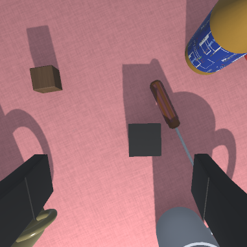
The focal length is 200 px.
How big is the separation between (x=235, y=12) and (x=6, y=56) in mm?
304

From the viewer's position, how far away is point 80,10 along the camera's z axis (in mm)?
300

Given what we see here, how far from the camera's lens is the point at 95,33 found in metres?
0.30

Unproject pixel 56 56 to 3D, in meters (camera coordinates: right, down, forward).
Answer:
(-0.099, -0.099, 0.302)

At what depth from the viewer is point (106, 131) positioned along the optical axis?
0.30 metres

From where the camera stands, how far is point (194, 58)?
0.26 m

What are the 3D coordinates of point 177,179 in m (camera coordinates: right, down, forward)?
(0.083, 0.086, 0.297)

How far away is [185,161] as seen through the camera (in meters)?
0.30

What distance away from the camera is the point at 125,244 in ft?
0.99

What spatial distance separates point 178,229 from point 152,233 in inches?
2.87

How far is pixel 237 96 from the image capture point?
29.2cm

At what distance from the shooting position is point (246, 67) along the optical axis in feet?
0.95

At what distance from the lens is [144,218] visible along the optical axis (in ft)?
0.98

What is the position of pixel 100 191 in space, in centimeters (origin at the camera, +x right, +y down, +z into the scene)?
(-3.5, 10.3, 30.2)
